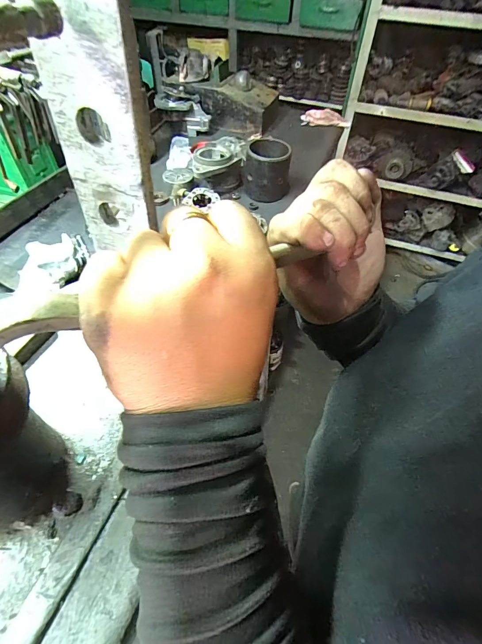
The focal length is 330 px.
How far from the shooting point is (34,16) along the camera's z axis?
0.12 m

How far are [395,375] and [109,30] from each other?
237 millimetres

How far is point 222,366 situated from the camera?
136 millimetres

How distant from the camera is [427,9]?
3.828 ft

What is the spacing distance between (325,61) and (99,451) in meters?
1.97

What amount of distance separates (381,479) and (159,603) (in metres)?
0.12

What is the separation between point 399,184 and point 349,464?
1709mm

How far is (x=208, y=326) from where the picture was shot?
4.96 inches

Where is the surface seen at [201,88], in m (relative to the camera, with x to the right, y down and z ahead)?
(-0.124, -0.728, 1.034)

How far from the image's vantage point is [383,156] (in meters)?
1.66

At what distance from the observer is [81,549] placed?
0.17 metres

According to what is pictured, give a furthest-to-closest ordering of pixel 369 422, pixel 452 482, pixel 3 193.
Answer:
pixel 3 193, pixel 369 422, pixel 452 482

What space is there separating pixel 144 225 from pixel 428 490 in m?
0.21

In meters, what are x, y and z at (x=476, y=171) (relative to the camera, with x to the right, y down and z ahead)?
(1.125, -0.716, 1.576)

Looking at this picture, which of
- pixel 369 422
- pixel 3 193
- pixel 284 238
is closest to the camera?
pixel 284 238

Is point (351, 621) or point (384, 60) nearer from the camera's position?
point (351, 621)

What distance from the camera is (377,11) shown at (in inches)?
51.76

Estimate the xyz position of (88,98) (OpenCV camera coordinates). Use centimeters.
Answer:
(-7.2, -10.5, 15.6)

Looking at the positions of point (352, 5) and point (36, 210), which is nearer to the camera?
point (36, 210)

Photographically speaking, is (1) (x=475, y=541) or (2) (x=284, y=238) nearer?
(1) (x=475, y=541)

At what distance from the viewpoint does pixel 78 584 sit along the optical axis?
0.527ft

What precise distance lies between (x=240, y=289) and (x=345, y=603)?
0.477 ft

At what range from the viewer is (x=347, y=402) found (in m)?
0.24
